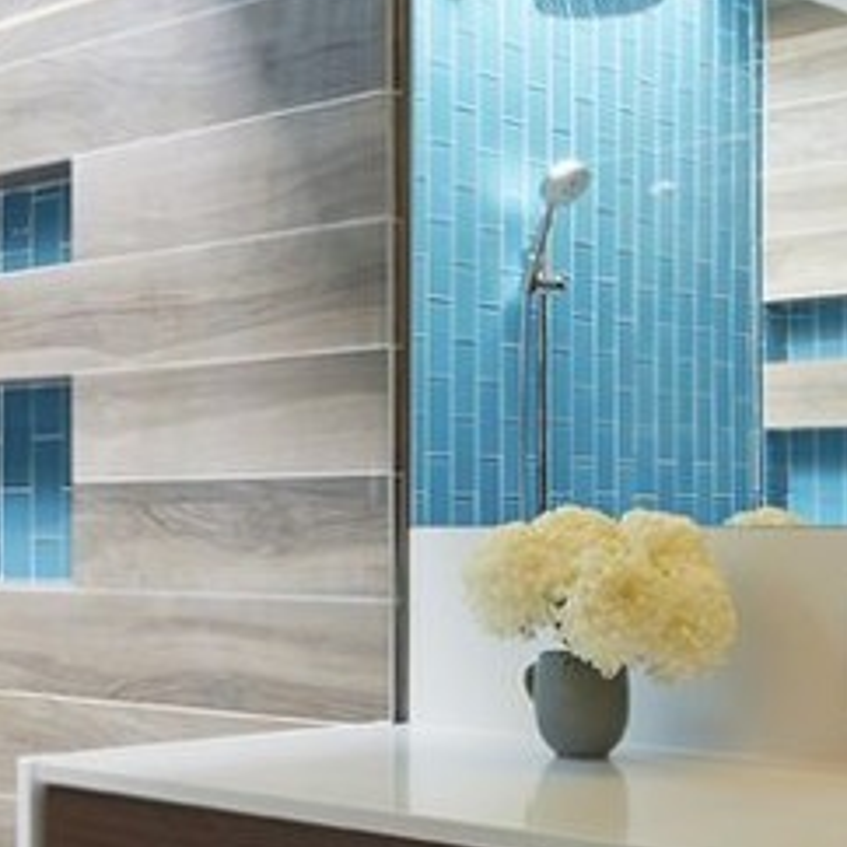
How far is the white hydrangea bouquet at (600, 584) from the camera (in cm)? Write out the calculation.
Edge pixels: (465, 575), (734, 604)
Real size ≈ 26.0 cm
Size in the image = √((734 - 465)² + (604 - 575)²) = 271 px
Focal length ≈ 2030 px
Depth = focal length · real size / size in the image = 2030 · 26.0 / 271 = 194.8 cm
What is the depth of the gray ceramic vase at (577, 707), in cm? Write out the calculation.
Edge pixels: (571, 653), (571, 763)
Real size ≈ 10.8 cm
Size in the image = 763 - 653 = 110 px
Depth = focal length · real size / size in the image = 2030 · 10.8 / 110 = 199.3 cm
